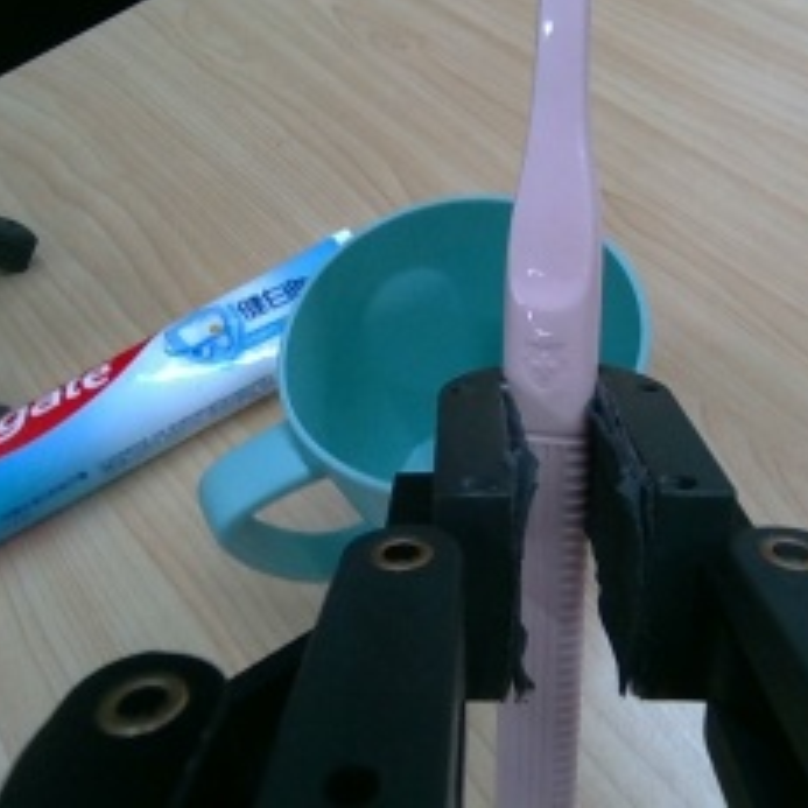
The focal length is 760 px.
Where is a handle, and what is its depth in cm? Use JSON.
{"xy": [264, 470], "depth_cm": 17.4}
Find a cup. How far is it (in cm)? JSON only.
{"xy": [397, 316], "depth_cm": 22.3}
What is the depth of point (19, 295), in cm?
34.2
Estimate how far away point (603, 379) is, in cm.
10.2
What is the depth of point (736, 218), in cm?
31.9
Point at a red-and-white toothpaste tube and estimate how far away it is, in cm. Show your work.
Pixel: (190, 376)
Opposite edges: (80, 376), (130, 468)
Apparent span = sqrt((130 - 80)^2 + (468 - 376)^2) = 105 px
Actual span ≈ 3.7 cm
Distance from the camera = focal length * actual span / apparent span = 760 * 3.7 / 105 = 26.8 cm
